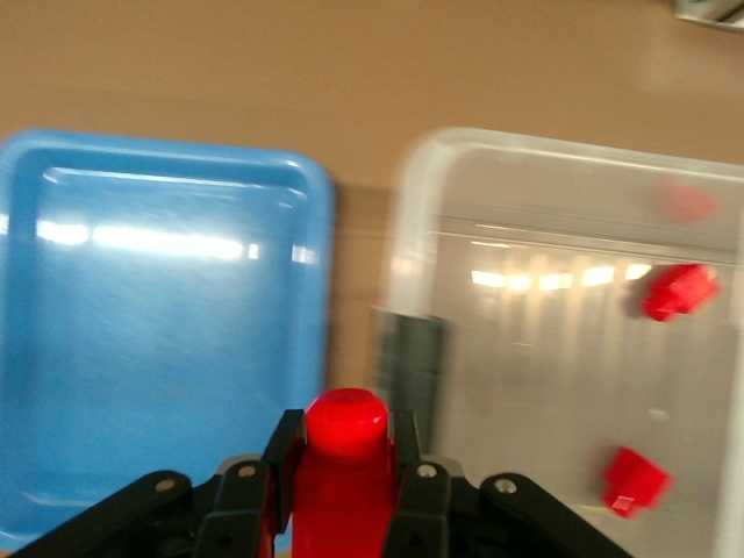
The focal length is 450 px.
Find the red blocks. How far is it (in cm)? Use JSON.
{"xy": [634, 479], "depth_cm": 39.7}
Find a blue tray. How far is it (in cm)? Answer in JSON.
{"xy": [164, 327], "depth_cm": 38.3}
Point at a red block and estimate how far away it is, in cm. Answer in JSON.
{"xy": [343, 466], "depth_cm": 13.5}
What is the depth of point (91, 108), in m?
0.372
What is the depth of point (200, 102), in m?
0.381
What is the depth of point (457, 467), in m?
0.129
